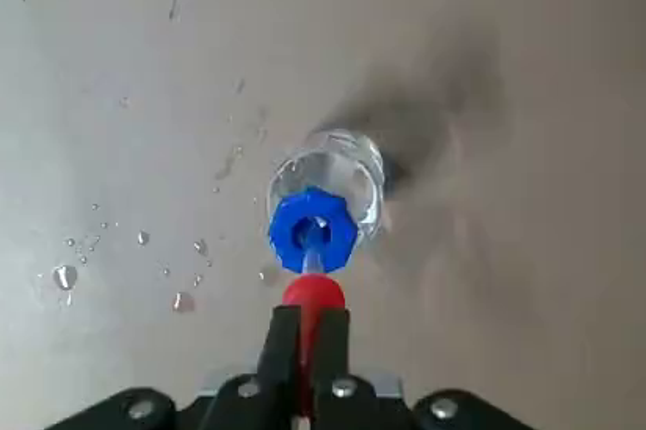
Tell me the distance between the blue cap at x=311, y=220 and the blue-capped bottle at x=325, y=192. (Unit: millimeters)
Roughly 19 mm in a straight line.
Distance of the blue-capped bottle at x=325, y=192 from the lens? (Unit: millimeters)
The depth is 260 mm.
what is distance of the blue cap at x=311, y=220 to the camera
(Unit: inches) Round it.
Its depth is about 10 in.
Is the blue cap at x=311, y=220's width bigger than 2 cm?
Yep
